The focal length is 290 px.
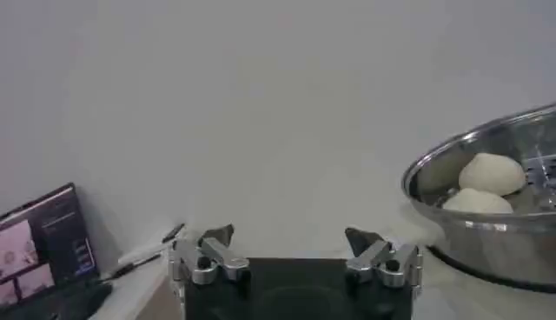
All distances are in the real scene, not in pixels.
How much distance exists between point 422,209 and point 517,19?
526mm

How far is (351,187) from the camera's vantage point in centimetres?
70.3

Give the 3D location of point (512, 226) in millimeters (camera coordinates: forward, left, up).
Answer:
(231, -190, -51)

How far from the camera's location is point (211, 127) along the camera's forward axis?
0.72 meters

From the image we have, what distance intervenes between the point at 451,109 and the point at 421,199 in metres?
0.33

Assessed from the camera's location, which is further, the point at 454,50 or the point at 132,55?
the point at 132,55

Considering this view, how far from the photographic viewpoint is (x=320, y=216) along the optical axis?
28.50 inches

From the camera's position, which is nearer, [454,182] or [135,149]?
[454,182]

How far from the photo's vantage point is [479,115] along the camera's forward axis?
2.026 feet

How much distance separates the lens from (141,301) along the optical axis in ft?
1.60

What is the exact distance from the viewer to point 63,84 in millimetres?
741

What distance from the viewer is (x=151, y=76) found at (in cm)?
71.2

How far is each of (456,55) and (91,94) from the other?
872mm

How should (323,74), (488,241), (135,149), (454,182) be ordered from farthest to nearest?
(135,149) → (323,74) → (454,182) → (488,241)

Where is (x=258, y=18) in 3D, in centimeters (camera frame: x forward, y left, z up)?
(65.6, 4.7, 33.3)

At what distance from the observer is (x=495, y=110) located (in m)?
0.61

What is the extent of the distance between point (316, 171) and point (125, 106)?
0.52 meters
